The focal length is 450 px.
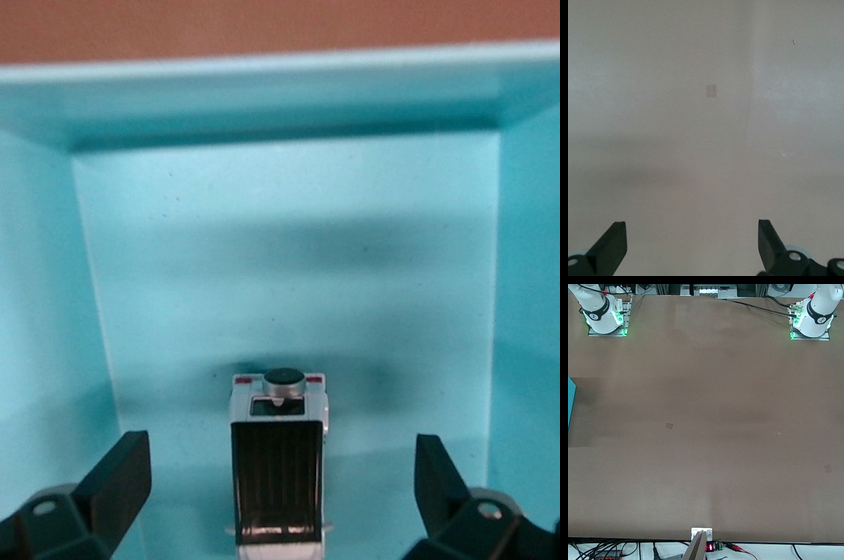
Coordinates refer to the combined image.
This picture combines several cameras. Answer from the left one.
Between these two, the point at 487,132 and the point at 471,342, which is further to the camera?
the point at 471,342

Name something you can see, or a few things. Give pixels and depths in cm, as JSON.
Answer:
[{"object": "jeep", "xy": [277, 468], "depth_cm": 20.9}]

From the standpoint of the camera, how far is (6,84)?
13.4cm

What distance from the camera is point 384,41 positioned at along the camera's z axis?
0.218 m

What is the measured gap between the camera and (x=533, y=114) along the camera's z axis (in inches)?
7.60

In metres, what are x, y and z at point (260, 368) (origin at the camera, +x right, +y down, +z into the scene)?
(-0.011, 0.050, 0.258)

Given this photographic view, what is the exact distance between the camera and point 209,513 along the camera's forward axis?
28.0cm

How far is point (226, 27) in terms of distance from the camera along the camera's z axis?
21.8cm

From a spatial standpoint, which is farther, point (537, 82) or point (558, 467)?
point (558, 467)

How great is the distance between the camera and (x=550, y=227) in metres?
0.192

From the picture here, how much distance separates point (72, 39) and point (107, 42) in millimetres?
16

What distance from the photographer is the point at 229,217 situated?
238 mm

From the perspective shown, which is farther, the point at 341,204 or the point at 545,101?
the point at 341,204

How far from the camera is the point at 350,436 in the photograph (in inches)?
10.52

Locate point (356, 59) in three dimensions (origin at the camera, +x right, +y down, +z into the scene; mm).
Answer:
(22, -63, 128)

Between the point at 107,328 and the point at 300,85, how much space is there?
0.561ft

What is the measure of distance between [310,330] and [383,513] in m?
0.131

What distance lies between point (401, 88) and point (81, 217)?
17.0cm
